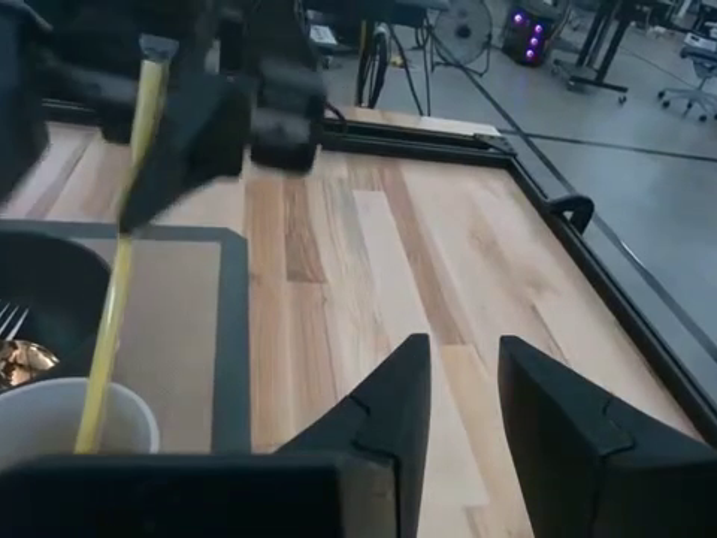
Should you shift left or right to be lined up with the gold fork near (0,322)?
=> Left.
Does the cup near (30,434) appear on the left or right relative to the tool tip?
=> Left.
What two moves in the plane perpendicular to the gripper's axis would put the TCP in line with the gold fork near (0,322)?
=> Left by 30 centimetres, down by 9 centimetres.
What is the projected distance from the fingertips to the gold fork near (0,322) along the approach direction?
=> 20 centimetres.
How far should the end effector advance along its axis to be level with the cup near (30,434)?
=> 8 centimetres.
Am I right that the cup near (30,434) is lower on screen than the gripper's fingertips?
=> Yes.
